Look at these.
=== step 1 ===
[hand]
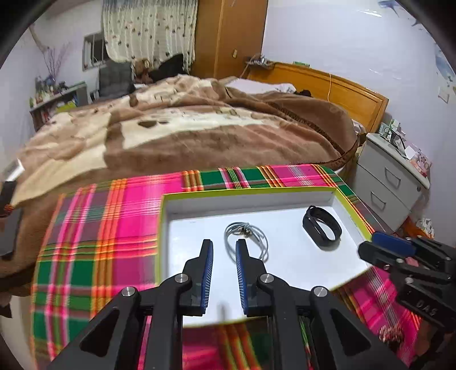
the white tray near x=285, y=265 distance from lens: 188 mm
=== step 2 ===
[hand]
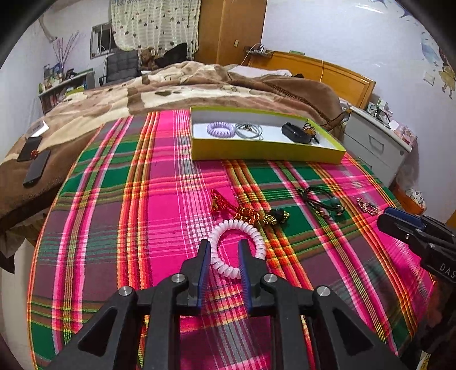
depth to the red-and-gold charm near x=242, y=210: 178 mm
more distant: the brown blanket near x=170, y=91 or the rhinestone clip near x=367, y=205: the brown blanket
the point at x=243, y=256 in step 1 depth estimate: 99 mm
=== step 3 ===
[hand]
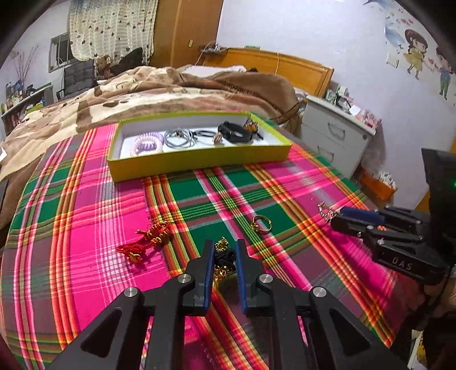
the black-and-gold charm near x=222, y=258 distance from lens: 116 mm
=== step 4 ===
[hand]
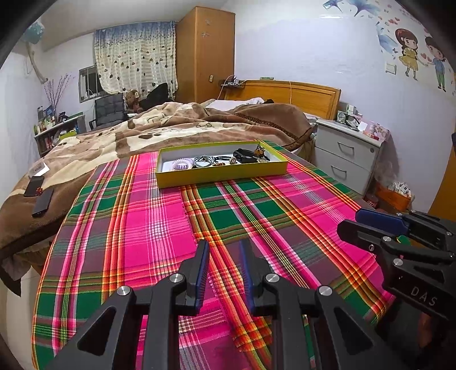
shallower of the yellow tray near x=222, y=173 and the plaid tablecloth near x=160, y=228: the plaid tablecloth
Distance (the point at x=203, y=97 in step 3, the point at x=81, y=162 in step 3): 679 mm
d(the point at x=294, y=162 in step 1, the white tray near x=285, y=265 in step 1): 390 mm
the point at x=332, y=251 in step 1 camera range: 204 mm
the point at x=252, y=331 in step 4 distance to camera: 123 mm
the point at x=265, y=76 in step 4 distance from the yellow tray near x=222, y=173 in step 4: 1778 mm
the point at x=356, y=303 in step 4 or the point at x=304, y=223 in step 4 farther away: the point at x=304, y=223 in step 4
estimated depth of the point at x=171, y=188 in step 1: 267 mm
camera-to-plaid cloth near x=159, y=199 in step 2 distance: 179 mm
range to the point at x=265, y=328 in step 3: 107 mm
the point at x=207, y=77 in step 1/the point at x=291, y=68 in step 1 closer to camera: the point at x=291, y=68 in step 1
